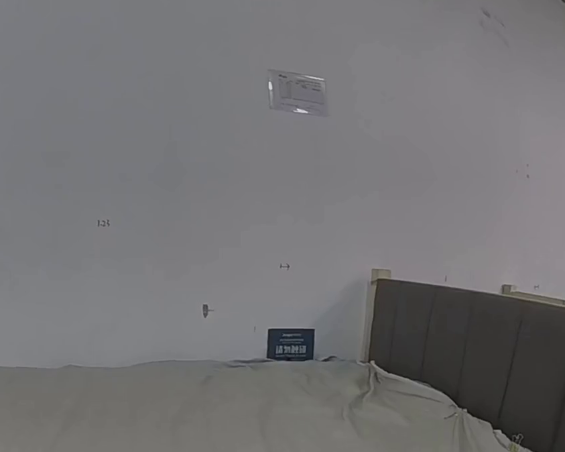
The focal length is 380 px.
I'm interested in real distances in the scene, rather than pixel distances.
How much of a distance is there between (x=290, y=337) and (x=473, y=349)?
656 mm

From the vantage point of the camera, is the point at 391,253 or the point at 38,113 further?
the point at 391,253

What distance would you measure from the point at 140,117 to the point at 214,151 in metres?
0.27

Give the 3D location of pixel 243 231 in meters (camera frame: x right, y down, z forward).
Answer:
(-0.128, 0.019, 1.277)

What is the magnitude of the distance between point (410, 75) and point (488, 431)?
1.39 meters

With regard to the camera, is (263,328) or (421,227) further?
(421,227)

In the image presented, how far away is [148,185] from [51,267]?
41.3cm

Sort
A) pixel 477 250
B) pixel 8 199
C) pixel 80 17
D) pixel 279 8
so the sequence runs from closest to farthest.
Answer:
pixel 8 199, pixel 80 17, pixel 279 8, pixel 477 250

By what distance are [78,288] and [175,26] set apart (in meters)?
0.99

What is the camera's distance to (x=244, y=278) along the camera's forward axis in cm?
126.5

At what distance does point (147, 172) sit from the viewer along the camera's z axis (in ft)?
3.90

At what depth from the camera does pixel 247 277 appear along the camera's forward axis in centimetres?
126.7

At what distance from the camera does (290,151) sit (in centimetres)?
136.0

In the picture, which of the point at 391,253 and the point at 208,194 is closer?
the point at 208,194

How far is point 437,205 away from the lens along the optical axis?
1.56 meters

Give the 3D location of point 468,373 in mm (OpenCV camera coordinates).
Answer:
(463, 307, 821)

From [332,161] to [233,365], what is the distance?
797 mm

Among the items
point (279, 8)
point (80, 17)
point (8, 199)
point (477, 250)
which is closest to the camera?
point (8, 199)

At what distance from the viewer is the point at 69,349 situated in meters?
1.04

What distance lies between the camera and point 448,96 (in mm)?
1653

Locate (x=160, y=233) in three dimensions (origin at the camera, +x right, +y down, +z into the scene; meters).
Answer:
(-0.385, 0.018, 1.182)

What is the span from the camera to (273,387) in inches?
36.78

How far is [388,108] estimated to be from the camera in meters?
1.52
